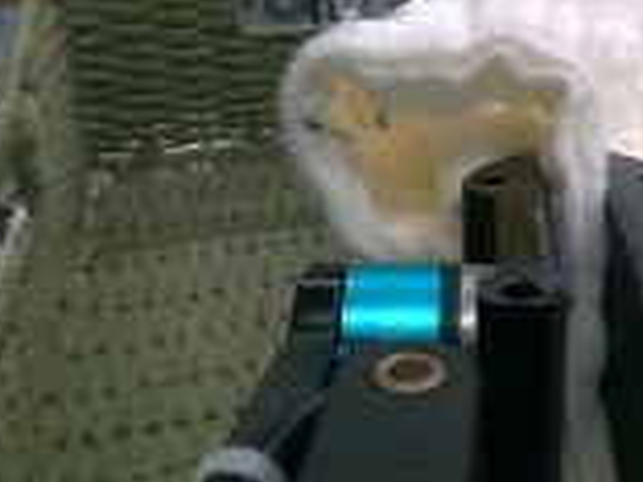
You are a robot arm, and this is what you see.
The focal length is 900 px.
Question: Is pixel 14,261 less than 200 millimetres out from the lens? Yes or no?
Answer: No

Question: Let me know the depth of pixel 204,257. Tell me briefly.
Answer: 421 millimetres.

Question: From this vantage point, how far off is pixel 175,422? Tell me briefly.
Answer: Roughly 342 millimetres.

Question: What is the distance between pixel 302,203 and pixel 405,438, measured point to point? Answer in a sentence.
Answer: My estimate is 386 millimetres.

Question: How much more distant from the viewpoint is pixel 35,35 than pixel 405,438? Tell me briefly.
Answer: Around 306 millimetres deeper.

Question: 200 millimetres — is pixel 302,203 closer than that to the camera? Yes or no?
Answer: No

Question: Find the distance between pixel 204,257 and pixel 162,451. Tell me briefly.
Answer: About 111 millimetres apart.

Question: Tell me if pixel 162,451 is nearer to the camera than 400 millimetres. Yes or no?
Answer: Yes

